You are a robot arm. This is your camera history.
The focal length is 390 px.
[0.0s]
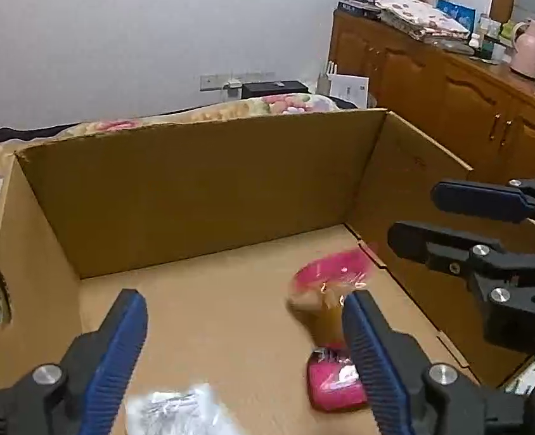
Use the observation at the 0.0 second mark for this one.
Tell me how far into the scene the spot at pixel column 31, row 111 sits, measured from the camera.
Somewhere near 61.2 in.
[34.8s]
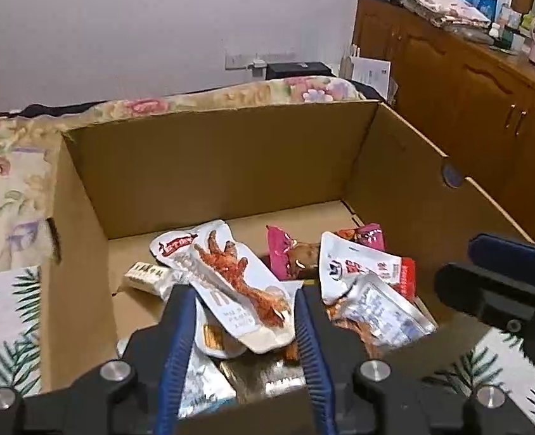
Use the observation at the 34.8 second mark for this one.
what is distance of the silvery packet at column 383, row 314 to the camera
Estimated at 11.0 in.
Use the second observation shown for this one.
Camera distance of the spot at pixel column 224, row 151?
Roughly 13.4 in from the viewpoint.
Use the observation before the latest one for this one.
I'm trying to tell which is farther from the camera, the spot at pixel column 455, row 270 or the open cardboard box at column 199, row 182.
The more distant is the open cardboard box at column 199, row 182.
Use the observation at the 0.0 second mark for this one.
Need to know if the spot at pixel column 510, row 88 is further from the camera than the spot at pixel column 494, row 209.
yes
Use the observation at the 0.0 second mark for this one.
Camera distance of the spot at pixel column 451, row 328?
11.0 in or so.
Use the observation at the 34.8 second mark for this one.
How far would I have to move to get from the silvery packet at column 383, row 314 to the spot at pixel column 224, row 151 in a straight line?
It comes to 7.6 in.
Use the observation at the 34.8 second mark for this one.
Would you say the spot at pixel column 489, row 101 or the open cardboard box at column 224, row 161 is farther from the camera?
Probably the spot at pixel column 489, row 101.
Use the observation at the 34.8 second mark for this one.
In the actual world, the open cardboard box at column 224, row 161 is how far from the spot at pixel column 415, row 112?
I'd say 65.8 in.
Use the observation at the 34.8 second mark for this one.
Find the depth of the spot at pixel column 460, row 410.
2.7 in or so.
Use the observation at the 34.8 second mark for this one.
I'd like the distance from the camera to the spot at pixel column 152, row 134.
That's 12.0 in.
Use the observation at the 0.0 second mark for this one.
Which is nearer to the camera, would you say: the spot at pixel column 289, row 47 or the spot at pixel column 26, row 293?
The spot at pixel column 26, row 293, I think.
